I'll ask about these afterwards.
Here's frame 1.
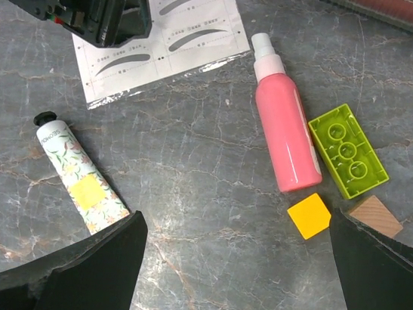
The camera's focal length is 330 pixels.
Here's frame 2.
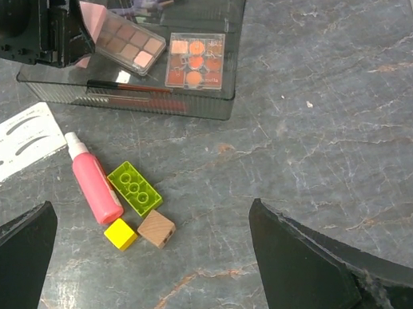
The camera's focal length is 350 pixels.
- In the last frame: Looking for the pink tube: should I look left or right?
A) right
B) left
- B
